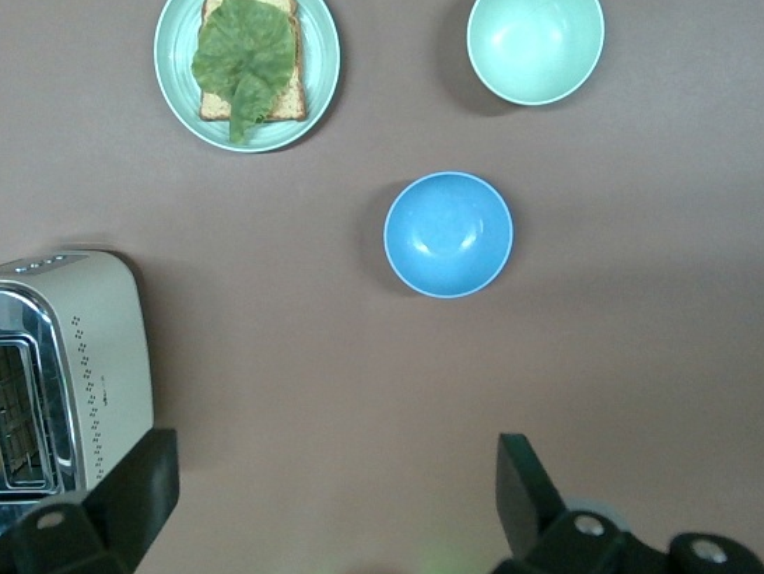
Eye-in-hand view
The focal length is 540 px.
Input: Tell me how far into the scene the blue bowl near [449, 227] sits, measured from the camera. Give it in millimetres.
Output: 610 millimetres
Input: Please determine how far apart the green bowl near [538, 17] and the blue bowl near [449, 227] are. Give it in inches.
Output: 9 inches
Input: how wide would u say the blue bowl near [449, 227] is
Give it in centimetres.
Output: 14 centimetres
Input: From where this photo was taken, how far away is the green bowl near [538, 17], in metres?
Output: 0.57 metres
